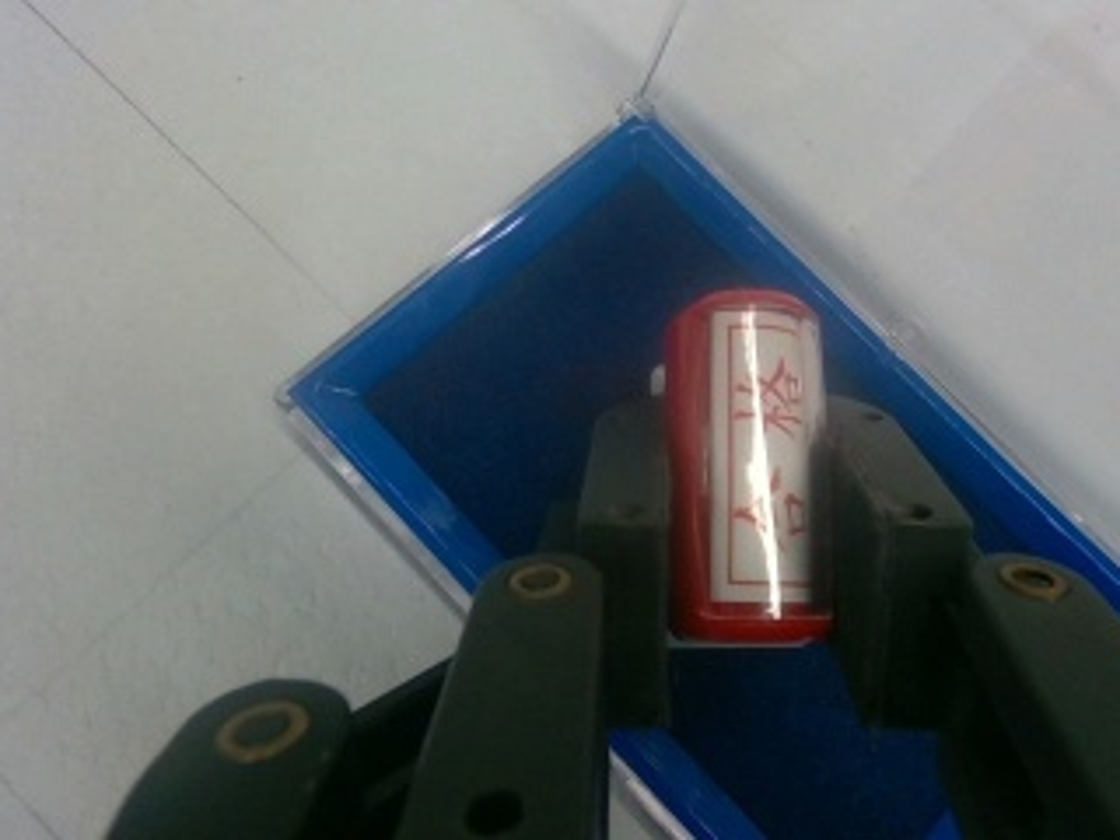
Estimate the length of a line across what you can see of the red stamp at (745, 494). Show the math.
Real size ~ 4.4 cm
Edge pixels: (740, 288), (750, 641)
Apparent size = sqrt((750 - 740)**2 + (641 - 288)**2) = 353 px
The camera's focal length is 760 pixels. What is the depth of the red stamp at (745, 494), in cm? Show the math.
Depth = focal length * real size / apparent size = 760 * 4.4 / 353 = 9.5 cm
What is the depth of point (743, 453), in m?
0.093
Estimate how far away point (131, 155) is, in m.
0.150
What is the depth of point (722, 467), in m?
0.092
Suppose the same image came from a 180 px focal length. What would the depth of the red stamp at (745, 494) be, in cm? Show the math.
Depth = focal length * real size / apparent size = 180 * 4.4 / 353 = 2.2 cm
